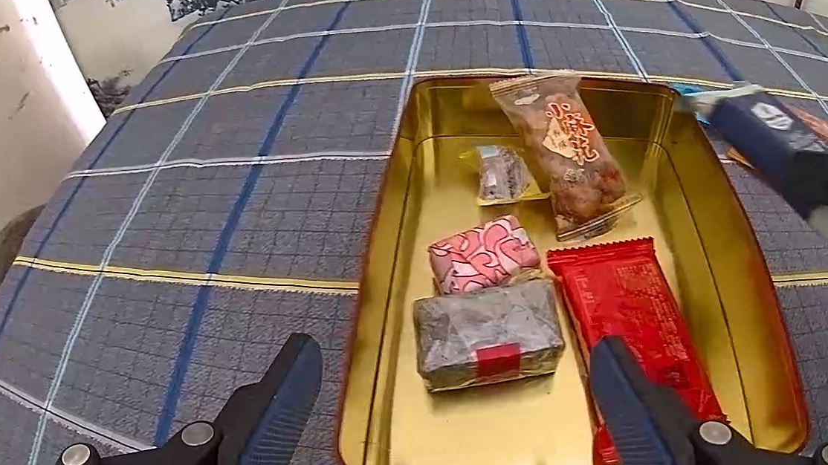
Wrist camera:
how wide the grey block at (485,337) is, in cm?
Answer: Approx. 4.1cm
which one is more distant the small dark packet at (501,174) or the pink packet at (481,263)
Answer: The small dark packet
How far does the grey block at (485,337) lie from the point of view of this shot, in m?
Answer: Approx. 0.182m
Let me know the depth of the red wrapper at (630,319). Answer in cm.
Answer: Approx. 19.8cm
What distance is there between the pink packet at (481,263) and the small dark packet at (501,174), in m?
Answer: Approx. 0.067m
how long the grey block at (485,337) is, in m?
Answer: Approx. 0.060m
